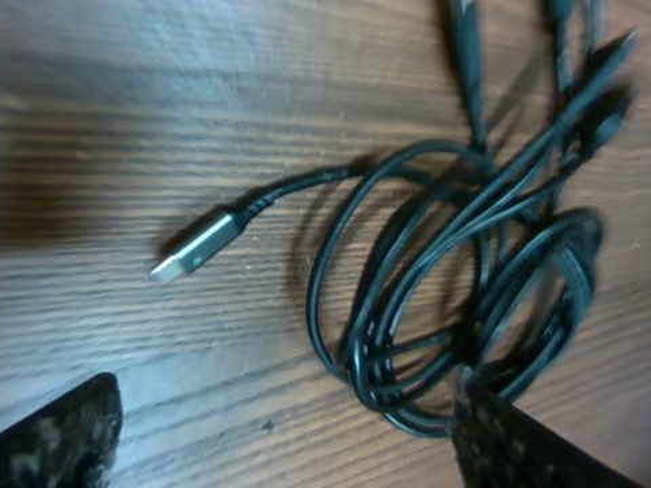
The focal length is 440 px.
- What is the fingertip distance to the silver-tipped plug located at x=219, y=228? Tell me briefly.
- About 64 millimeters.
